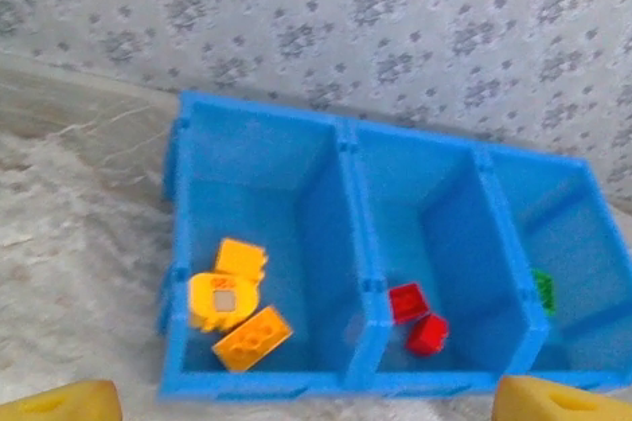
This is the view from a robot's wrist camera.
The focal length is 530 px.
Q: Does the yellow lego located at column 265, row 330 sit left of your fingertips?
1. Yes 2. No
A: 1. Yes
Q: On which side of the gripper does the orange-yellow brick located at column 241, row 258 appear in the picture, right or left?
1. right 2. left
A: 2. left
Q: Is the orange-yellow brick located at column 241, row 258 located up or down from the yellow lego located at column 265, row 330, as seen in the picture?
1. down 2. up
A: 2. up
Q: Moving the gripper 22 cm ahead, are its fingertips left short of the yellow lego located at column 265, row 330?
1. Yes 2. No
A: 1. Yes
